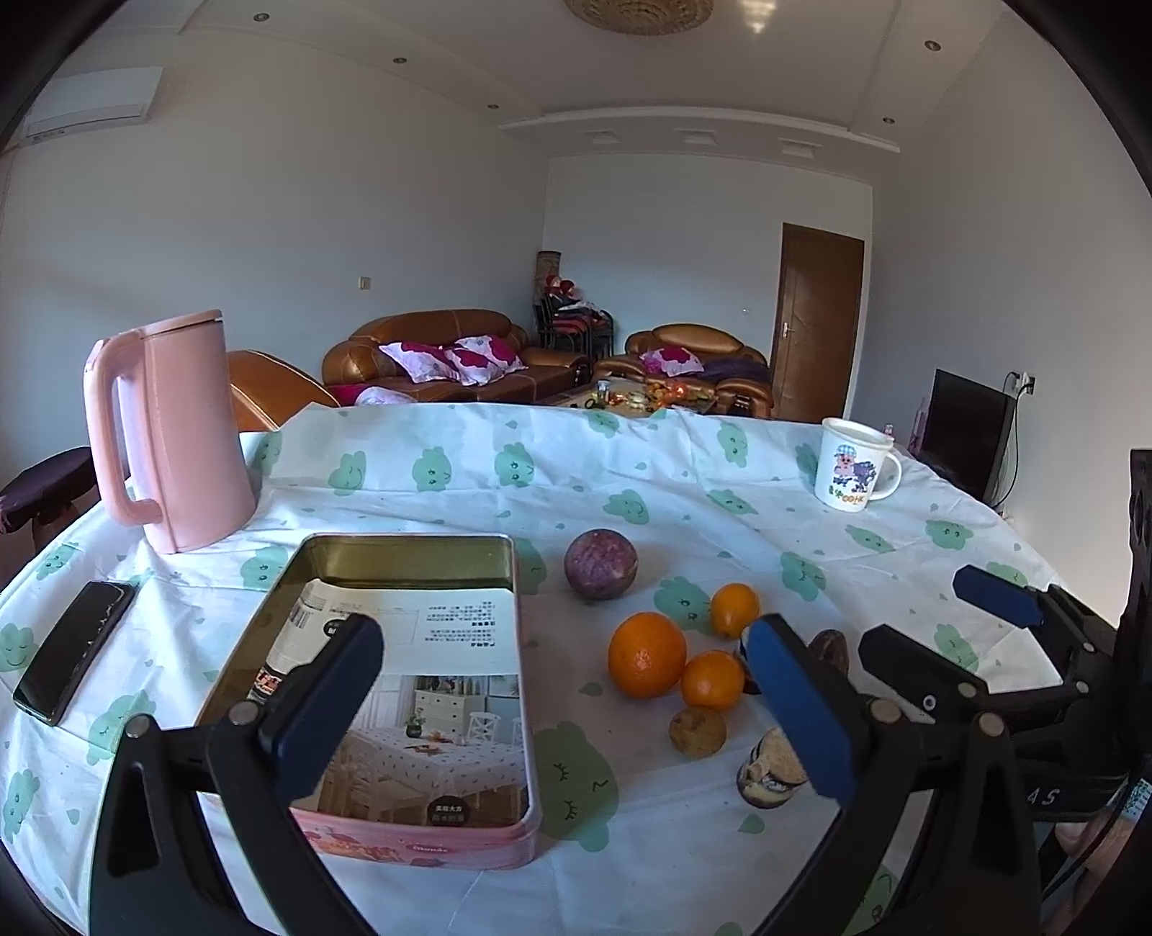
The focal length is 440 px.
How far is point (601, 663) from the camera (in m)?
0.249
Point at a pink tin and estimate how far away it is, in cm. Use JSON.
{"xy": [404, 692], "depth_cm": 21.5}
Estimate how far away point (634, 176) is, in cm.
376.4
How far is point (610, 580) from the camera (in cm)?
28.5
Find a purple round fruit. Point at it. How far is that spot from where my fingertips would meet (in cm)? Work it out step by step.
Where the fingertips would meet: pixel (562, 607), depth ≈ 13.1 cm
Purple round fruit: pixel (600, 564), depth ≈ 28.7 cm
Ahead = object depth - fingertip depth = 28.7 - 13.1 = 15.6 cm
Right of the fingertips ≈ 2.4 cm
Down from the fingertips ≈ 1.2 cm
Straight-line distance = sqrt(ahead^2 + right^2 + down^2) = sqrt(15.6^2 + 2.4^2 + 1.2^2) = 15.8 cm
